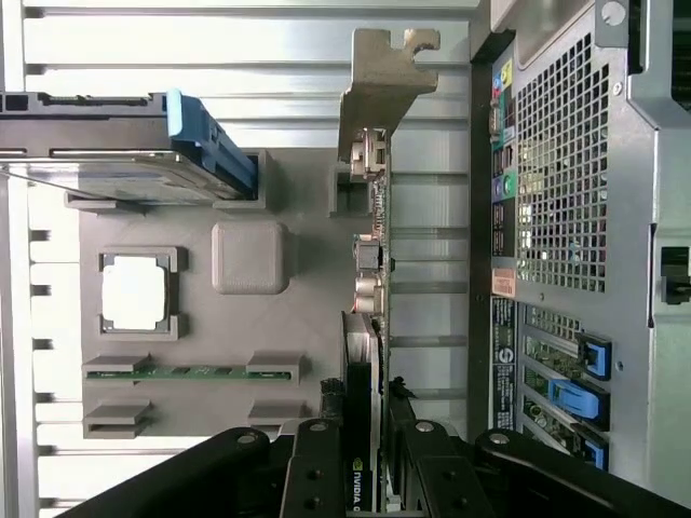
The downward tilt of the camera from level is 88°.
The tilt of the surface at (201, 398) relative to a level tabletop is 0°.
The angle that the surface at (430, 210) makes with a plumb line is 90°.
